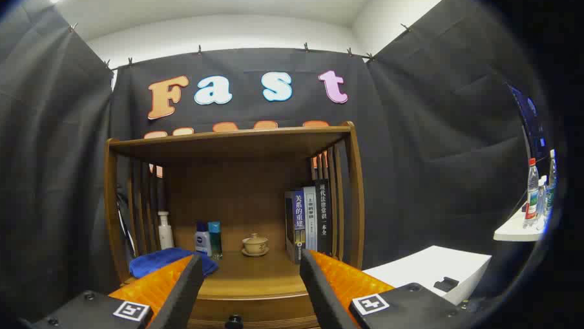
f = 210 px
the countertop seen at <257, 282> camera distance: 45.5 cm
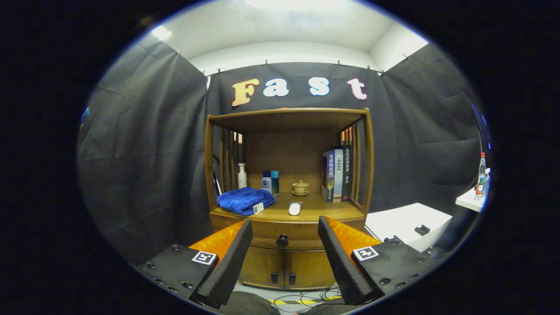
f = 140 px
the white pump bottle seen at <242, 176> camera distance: 72.5 cm
